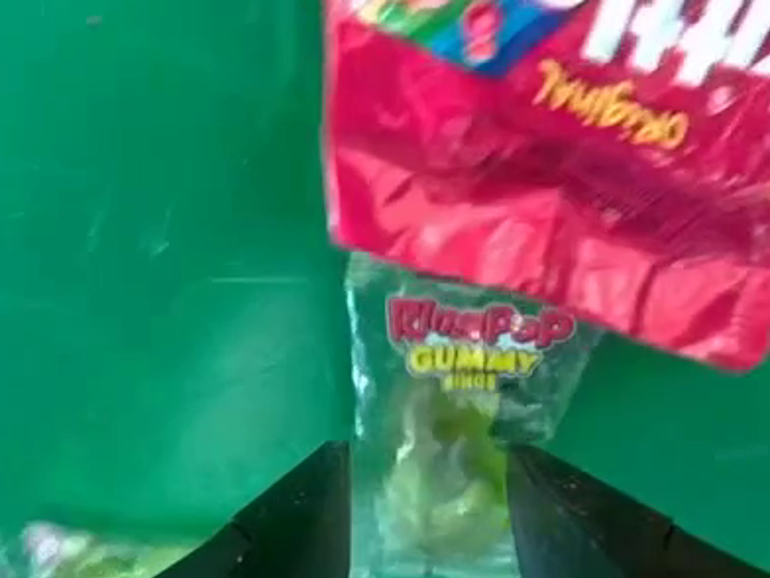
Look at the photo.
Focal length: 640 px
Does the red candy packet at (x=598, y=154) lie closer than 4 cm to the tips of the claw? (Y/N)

N

